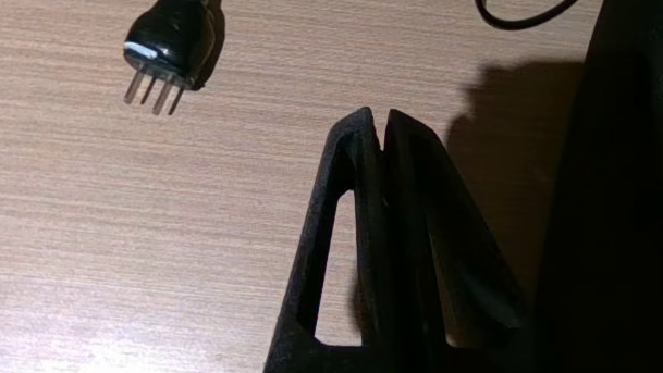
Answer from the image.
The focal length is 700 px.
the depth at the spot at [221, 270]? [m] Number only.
0.271
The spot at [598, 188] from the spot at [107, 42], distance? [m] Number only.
0.199
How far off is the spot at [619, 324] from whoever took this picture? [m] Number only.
0.213
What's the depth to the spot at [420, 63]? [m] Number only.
0.288
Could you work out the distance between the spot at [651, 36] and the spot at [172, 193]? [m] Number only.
0.186
